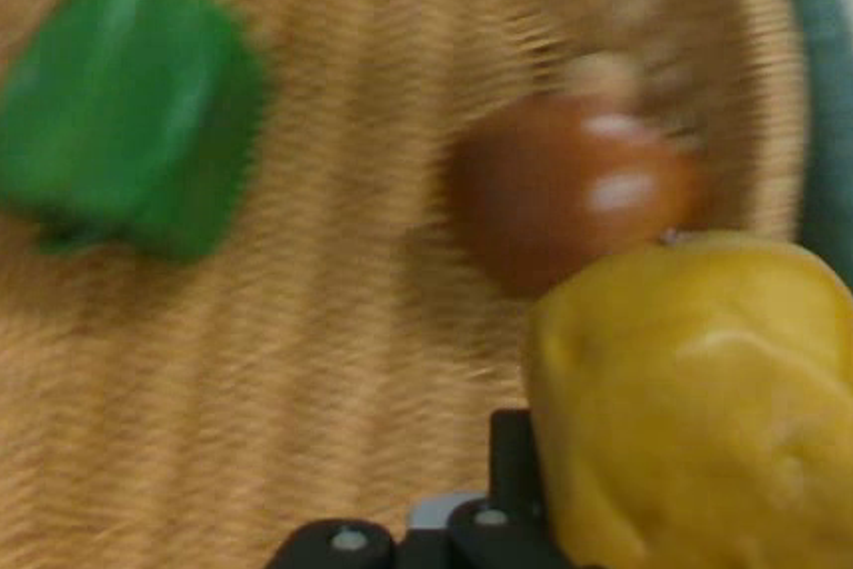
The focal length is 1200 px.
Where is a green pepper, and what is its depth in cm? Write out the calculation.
Position in the image: (124, 120)
Edge pixels: (1, 87), (250, 155)
Apparent size = √((250 − 1)² + (155 − 87)²) = 258 px
Physical size ≈ 7.4 cm
Depth = focal length × physical size / apparent size = 1200 × 7.4 / 258 = 34.4 cm
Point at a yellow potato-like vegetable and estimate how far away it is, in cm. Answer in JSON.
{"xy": [720, 432], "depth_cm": 13.4}
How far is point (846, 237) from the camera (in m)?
0.36
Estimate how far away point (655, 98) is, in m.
0.37
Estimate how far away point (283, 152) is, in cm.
40.1
